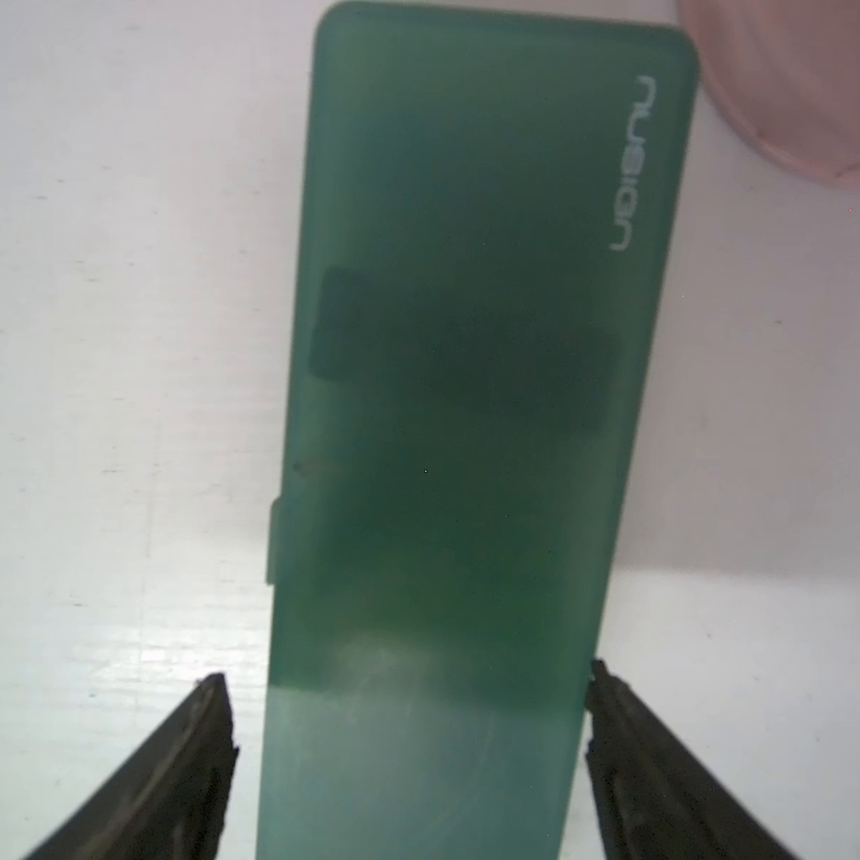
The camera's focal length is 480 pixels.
Q1. Straight-line distance, gripper fingertips to the dark green case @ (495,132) (mm)? Answer in a sentence.
A1. The gap is 103 mm.

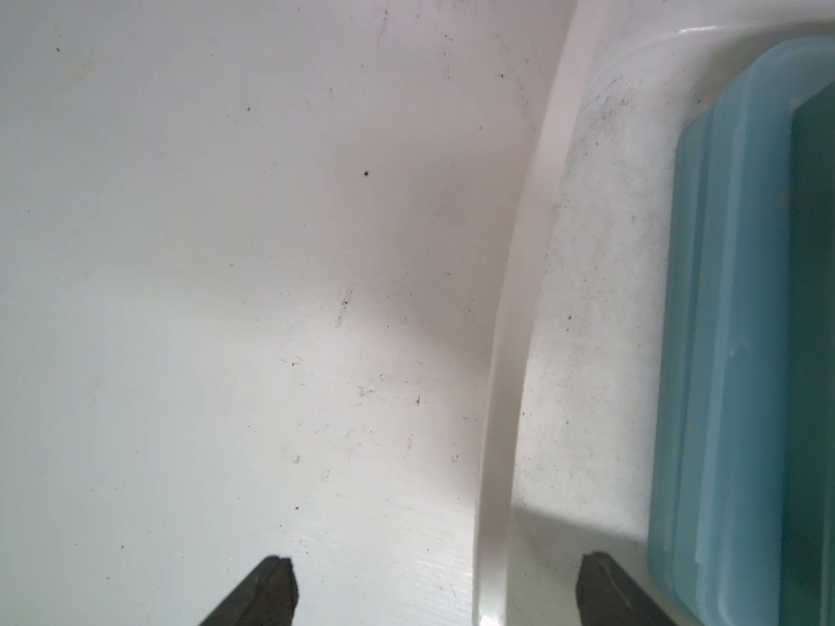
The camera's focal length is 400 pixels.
Q2. Straight-line distance, gripper fingertips to the light blue case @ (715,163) (mm)? Answer in a sentence.
A2. The gap is 171 mm.

